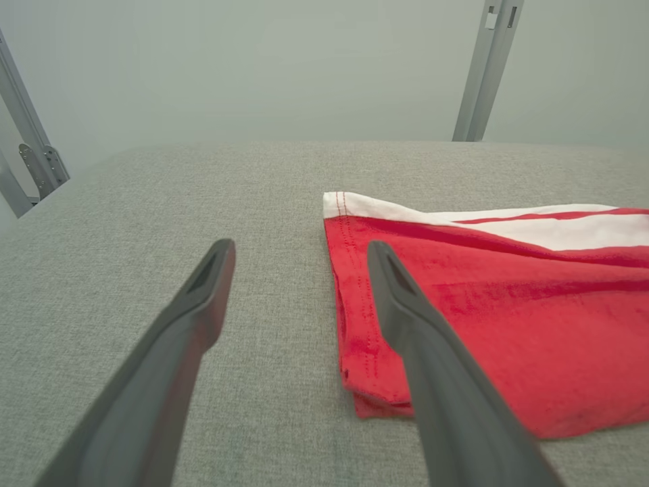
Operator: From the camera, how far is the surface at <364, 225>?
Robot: 9.5 inches.
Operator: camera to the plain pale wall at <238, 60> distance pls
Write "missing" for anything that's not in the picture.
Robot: 24.8 inches.
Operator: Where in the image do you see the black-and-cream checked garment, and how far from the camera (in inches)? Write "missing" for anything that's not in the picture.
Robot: missing
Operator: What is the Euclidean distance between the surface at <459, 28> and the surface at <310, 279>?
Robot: 24.7 inches.
